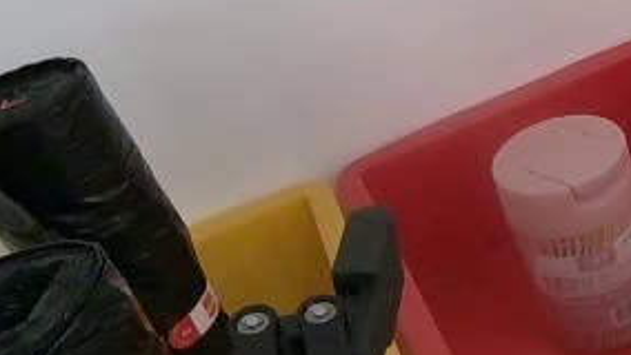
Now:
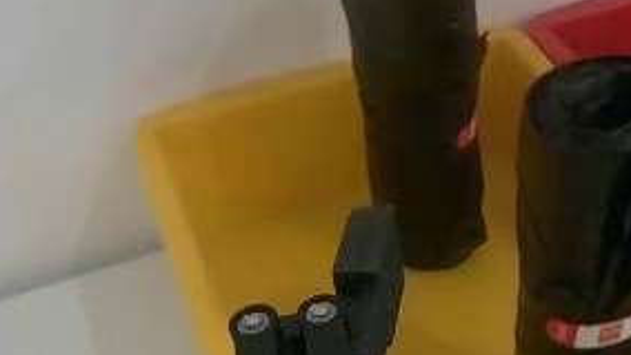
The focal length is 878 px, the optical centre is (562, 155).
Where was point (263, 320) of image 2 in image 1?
on the gripper
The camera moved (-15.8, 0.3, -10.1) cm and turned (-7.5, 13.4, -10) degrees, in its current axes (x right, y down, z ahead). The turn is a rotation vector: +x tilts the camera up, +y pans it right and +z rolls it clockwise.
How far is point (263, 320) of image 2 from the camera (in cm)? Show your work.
Same point in image 1: it moves with the camera, so can't triangulate
Depth ≈ 15.4 cm
